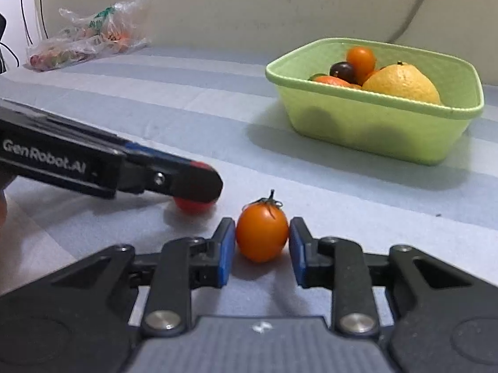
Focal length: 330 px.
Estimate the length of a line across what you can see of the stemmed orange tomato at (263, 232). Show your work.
Physical size ≈ 2.8 cm
Opposite edges: (246, 204), (278, 256)
Size in pixels = sqrt((278 - 246)^2 + (256 - 204)^2) = 61 px
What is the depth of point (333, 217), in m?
0.189
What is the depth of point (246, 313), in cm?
13.9
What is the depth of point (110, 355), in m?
0.044
